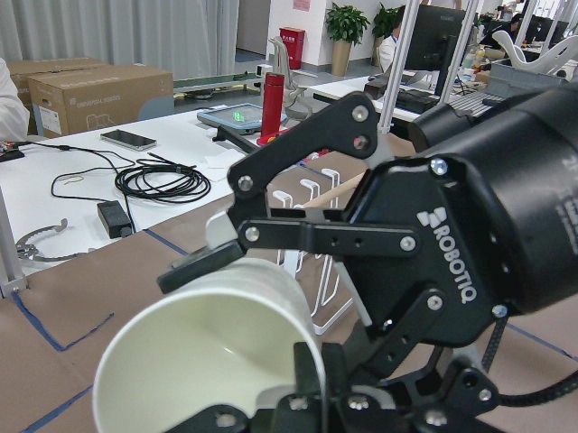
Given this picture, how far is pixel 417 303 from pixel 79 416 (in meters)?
0.43

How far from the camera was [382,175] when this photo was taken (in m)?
0.15

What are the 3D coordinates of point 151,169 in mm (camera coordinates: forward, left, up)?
(1129, 383, 127)

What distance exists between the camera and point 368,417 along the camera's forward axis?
0.11 meters

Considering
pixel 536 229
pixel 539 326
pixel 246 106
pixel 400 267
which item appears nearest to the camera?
pixel 536 229

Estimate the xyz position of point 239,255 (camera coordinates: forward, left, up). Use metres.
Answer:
(0.158, 0.020, -0.015)

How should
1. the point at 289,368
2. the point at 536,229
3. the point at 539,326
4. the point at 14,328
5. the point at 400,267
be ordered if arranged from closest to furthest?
the point at 536,229 → the point at 400,267 → the point at 289,368 → the point at 14,328 → the point at 539,326

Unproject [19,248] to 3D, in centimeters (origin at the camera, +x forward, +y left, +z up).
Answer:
(76.0, 49.9, -6.0)

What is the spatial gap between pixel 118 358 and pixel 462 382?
0.14 meters

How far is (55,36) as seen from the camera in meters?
3.15

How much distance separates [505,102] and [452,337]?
10.0cm

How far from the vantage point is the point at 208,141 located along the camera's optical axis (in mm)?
1382

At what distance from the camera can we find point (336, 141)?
0.15 metres

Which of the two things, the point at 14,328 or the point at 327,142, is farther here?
the point at 14,328

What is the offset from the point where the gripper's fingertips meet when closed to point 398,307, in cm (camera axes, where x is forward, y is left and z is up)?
(0.3, -3.0, 2.3)

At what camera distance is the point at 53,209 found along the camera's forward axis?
91.2 cm

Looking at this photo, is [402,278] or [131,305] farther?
[131,305]

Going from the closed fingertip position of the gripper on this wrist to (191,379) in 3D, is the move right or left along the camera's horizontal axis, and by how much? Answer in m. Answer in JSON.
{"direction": "left", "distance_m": 0.058}

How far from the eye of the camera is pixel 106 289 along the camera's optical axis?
0.61 m

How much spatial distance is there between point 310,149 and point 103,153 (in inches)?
46.75

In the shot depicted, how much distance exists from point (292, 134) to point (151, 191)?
3.108 feet

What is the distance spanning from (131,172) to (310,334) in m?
1.06

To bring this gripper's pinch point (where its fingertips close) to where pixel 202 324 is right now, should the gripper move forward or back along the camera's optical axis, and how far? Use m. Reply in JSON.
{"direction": "forward", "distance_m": 0.041}

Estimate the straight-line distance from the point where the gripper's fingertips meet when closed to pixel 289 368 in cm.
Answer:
3.9

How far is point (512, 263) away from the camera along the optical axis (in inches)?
5.54

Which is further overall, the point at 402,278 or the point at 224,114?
the point at 224,114

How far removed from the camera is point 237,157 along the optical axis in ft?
4.20
